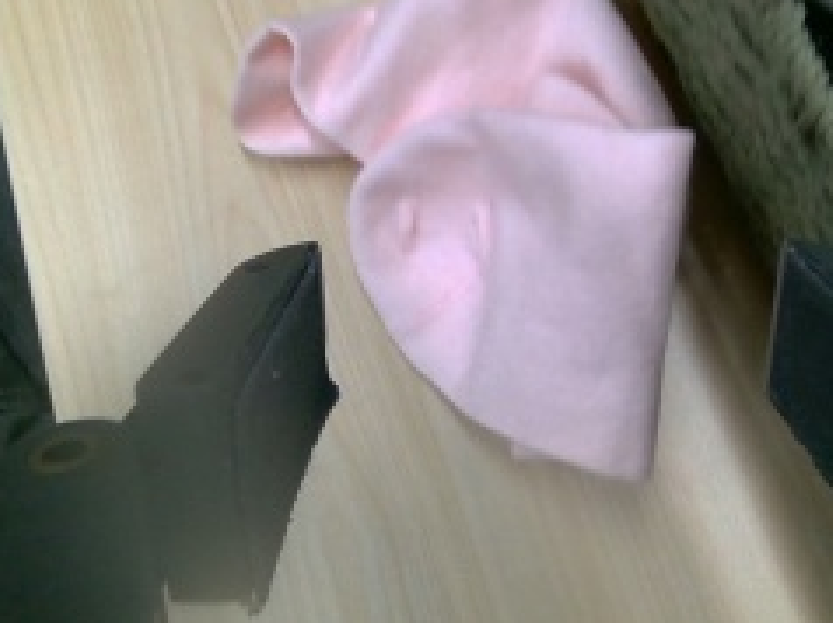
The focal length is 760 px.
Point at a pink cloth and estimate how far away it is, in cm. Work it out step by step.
Position in the image: (474, 85)
Opposite edges: (380, 309), (661, 95)
Apparent span = sqrt((661 - 380)^2 + (309 - 95)^2) = 353 px
Real span: about 9.5 cm
Depth = focal length * real span / apparent span = 760 * 9.5 / 353 = 20.5 cm
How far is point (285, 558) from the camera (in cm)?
20.6
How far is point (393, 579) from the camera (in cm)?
20.1
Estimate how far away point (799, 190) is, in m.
0.159
